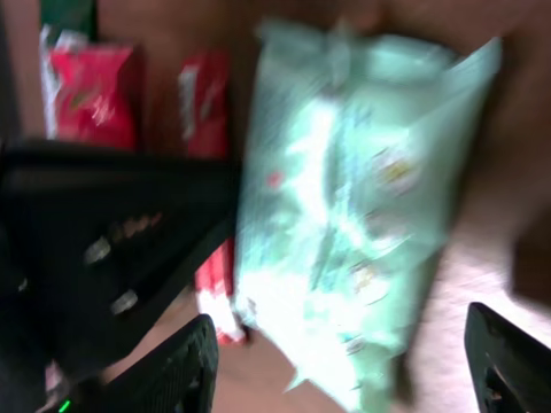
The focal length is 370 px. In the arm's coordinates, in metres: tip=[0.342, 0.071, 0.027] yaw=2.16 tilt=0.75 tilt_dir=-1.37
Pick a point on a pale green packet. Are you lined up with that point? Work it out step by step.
Pale green packet: pixel (370, 102)
Going straight down, the gripper lands at: (386, 307)
Gap right in the picture ≈ -0.003 m
Gap up in the picture ≈ 0.061 m
Picture right, in the arm's axes = (cos(yaw), sin(yaw)) = (cos(2.16), sin(2.16)) = (-0.556, 0.831)
Picture up, in the arm's axes = (-sin(yaw), cos(yaw)) = (-0.831, -0.556)
Move = gap right · picture right + gap up · picture up = -0.003 · (-0.556, 0.831) + 0.061 · (-0.831, -0.556) = (-0.049, -0.036) m
Goal = tip + move = (0.342, 0.071) + (-0.049, -0.036) = (0.293, 0.035) m
Length of the move = √((-0.049)² + (-0.036)²) = 0.061 m
Lined up (within 0.02 m)? 0.061 ≥ 0.02, so no
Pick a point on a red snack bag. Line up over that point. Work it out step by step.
Red snack bag: pixel (99, 70)
Going straight down, the gripper lands at: (386, 307)
Gap right in the picture ≈ -0.213 m
Gap up in the picture ≈ 0.095 m
Picture right, in the arm's axes = (cos(yaw), sin(yaw)) = (cos(2.16), sin(2.16)) = (-0.556, 0.831)
Picture up, in the arm's axes = (-sin(yaw), cos(yaw)) = (-0.831, -0.556)
Move = gap right · picture right + gap up · picture up = -0.213 · (-0.556, 0.831) + 0.095 · (-0.831, -0.556) = (0.039, -0.230) m
Goal = tip + move = (0.342, 0.071) + (0.039, -0.230) = (0.381, -0.159) m
Length of the move = √(0.039² + (-0.230)²) = 0.233 m
Lined up to begin with (within 0.02 m)? 0.233 ≥ 0.02, so no
